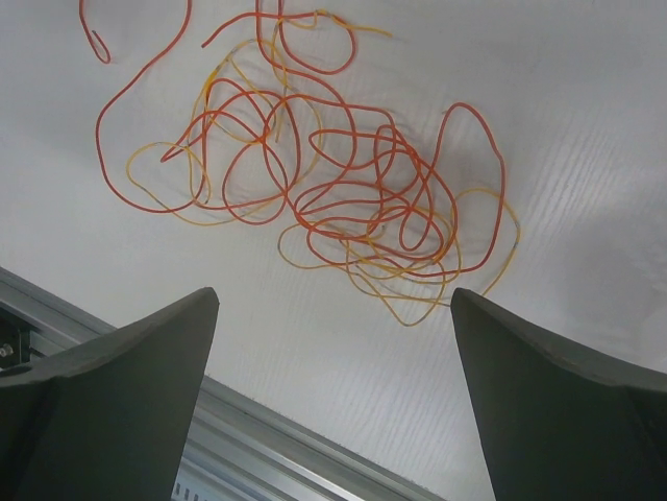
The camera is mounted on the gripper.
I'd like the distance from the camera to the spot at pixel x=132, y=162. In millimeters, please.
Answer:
About 317 millimeters.
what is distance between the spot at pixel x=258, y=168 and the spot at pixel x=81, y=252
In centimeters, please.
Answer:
It comes to 20.3 centimeters.
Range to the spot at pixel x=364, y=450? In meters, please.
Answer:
Approximately 0.320 meters.
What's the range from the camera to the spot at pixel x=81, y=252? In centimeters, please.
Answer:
36.3 centimeters.
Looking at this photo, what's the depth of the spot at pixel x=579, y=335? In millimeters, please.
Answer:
It's about 246 millimeters away.
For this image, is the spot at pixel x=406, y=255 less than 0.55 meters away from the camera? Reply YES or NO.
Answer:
YES
